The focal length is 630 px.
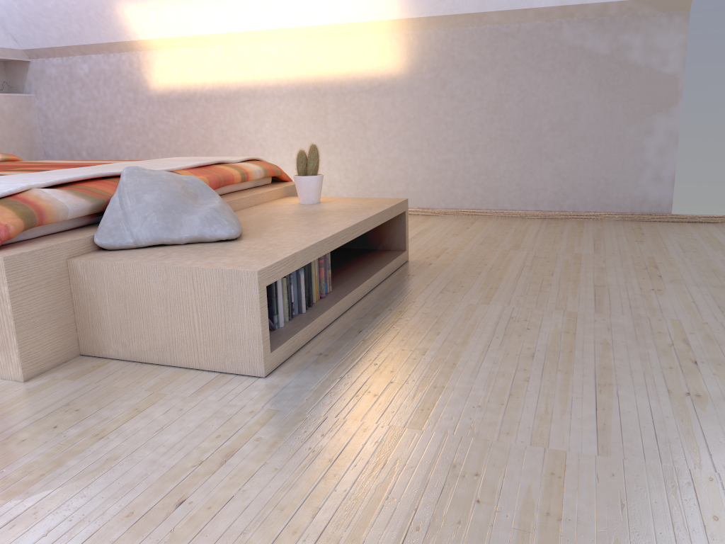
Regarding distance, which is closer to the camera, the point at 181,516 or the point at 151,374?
the point at 181,516

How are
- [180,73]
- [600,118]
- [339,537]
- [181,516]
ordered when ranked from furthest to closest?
1. [180,73]
2. [600,118]
3. [181,516]
4. [339,537]

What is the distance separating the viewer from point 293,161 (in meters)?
4.71

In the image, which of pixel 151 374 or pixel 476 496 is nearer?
pixel 476 496

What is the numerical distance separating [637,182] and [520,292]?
1.93 metres

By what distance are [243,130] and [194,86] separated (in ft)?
1.72

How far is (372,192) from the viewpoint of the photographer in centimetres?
455

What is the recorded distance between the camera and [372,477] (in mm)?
1245

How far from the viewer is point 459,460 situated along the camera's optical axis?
4.25ft

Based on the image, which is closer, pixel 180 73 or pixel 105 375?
pixel 105 375

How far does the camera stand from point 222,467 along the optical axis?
130 cm

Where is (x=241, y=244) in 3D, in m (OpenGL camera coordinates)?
(-0.39, 0.09, -2.02)

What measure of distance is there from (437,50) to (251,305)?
3.03 m

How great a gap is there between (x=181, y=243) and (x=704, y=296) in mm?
1918

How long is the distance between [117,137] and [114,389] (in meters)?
4.00

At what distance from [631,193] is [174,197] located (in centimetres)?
299

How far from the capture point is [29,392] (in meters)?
1.69

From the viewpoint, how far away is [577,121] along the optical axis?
398 cm

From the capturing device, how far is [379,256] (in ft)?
9.68

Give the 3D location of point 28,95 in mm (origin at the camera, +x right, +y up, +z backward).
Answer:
(-2816, 1490, -5296)

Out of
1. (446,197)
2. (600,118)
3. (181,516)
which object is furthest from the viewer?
(446,197)

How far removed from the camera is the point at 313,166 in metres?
2.90

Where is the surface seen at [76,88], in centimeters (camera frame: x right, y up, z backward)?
(-237, 152, -520)
